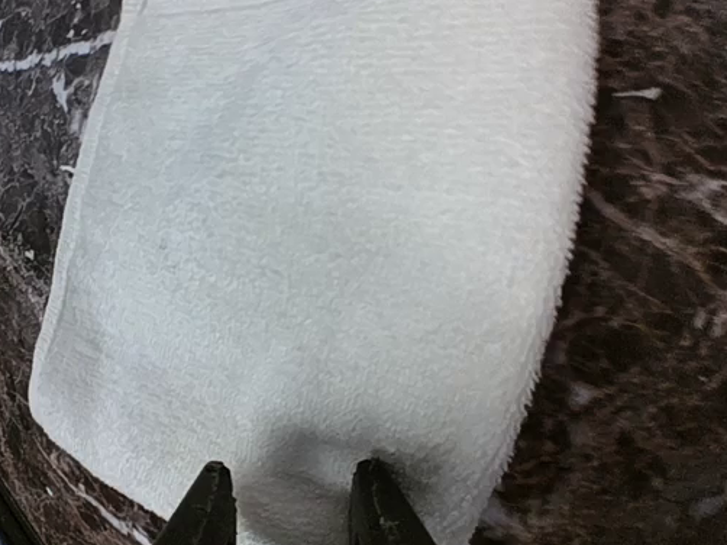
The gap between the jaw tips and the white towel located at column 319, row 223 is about 54 millimetres.
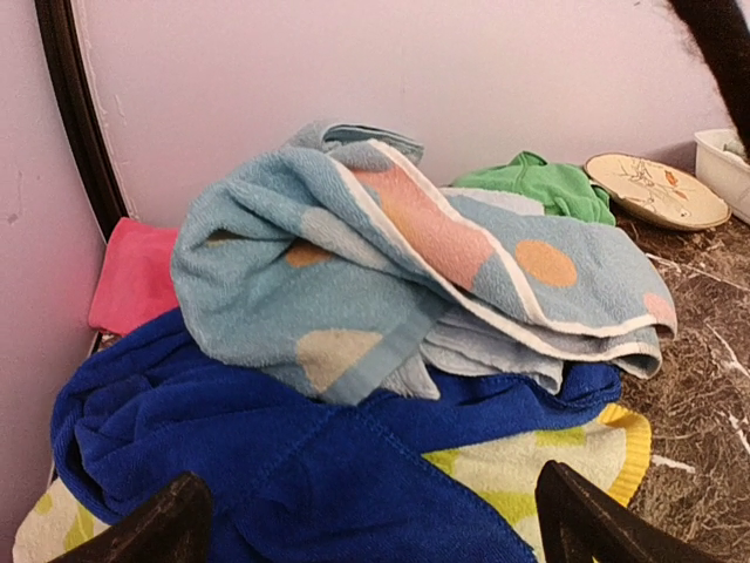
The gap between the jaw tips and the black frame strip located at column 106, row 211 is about 447 millimetres.
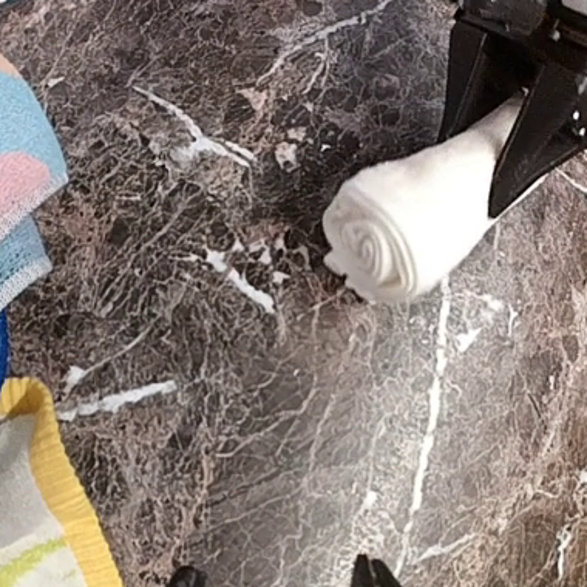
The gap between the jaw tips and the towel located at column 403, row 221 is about 143 millimetres.
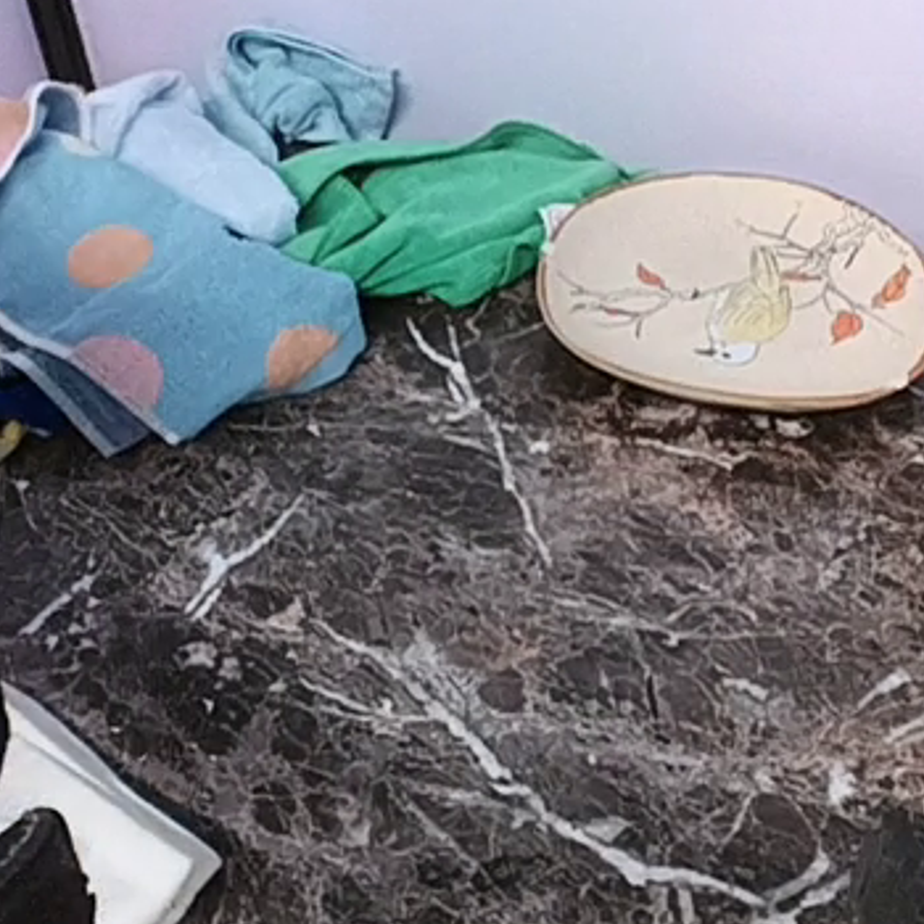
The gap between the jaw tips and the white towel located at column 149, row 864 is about 200 millimetres.
